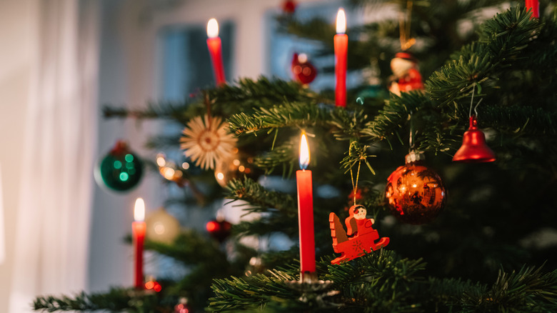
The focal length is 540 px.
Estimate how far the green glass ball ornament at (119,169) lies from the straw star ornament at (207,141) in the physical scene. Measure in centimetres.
~24.9 centimeters

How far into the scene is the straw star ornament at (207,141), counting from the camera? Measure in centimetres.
~58.3 centimeters

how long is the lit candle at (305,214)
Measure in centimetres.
~12.4 centimeters

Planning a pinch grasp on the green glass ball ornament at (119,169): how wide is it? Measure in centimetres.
~6.2 centimeters

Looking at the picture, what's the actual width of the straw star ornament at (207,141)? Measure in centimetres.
~5.9 centimeters

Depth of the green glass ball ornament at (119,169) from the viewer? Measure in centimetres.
~77.7 centimeters

